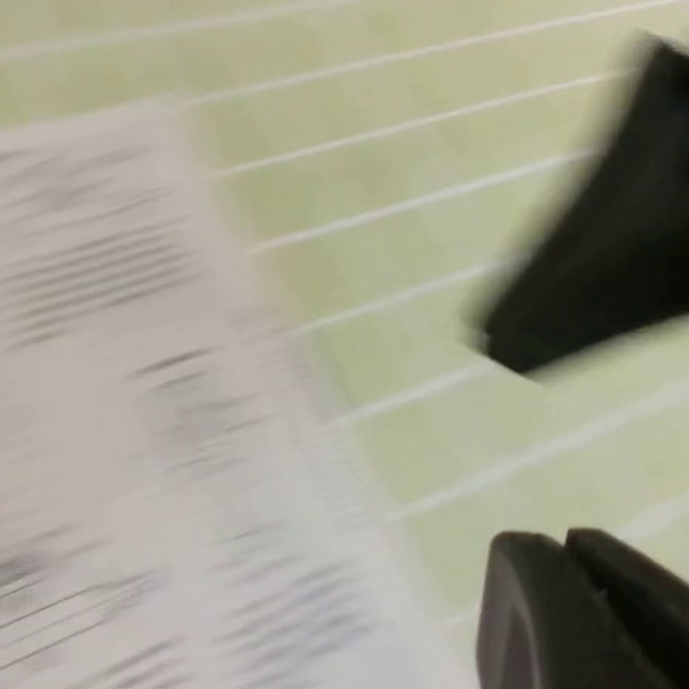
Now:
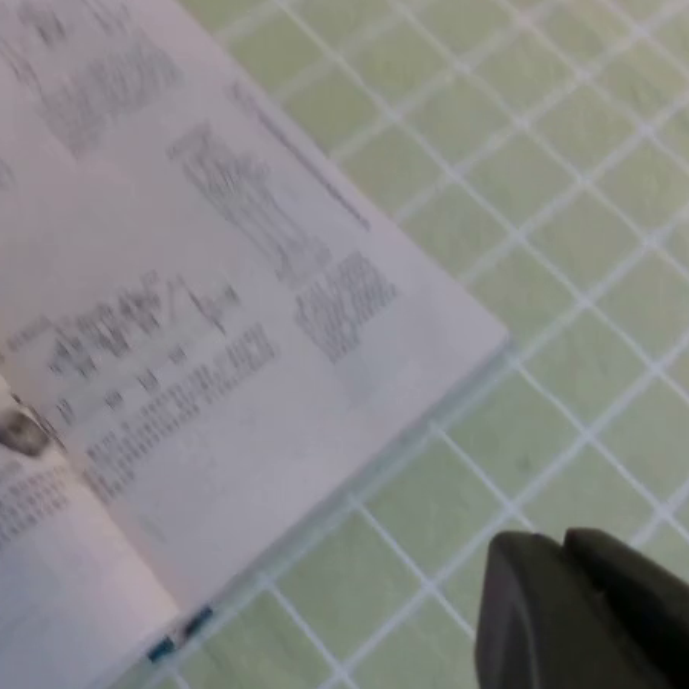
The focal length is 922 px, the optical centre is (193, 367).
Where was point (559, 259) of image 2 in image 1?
hidden
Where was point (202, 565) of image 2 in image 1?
out of view
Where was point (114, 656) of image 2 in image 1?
out of view
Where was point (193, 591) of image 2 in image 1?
out of view
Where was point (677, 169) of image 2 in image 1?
out of view
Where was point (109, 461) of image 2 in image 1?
out of view
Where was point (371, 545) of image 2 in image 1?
out of view
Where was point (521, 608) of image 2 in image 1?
on the gripper
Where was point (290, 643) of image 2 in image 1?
out of view
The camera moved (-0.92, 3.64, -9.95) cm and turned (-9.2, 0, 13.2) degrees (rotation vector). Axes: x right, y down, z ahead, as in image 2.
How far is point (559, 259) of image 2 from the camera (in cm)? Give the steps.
In image 1: hidden, so can't triangulate
Depth by eye ≈ 42.8 cm
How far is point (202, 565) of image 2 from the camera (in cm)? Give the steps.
In image 1: out of view, so can't triangulate
Depth by eye ≈ 34.3 cm
